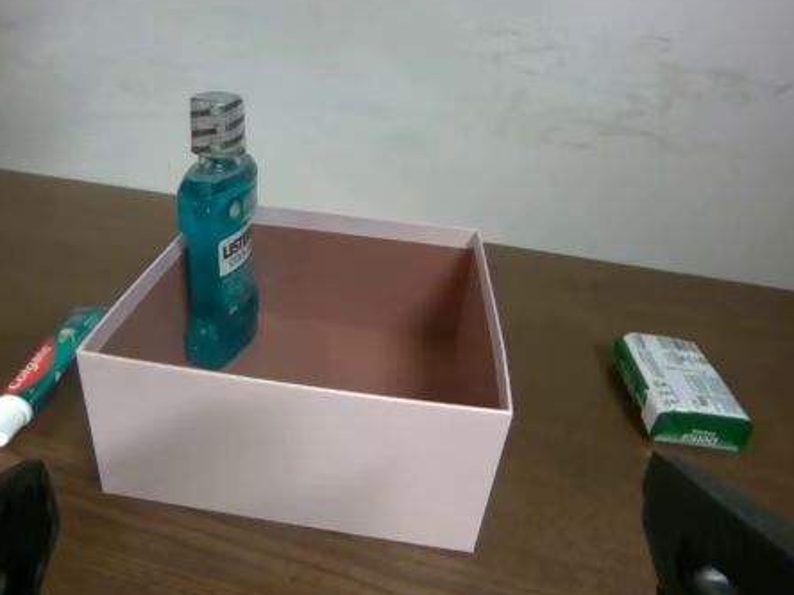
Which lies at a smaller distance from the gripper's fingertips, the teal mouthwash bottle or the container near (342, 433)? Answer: The container.
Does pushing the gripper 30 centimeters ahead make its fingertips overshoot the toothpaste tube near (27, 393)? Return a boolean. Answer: True
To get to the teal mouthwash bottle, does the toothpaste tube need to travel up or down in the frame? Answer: Up.
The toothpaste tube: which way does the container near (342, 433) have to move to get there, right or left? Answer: Left.
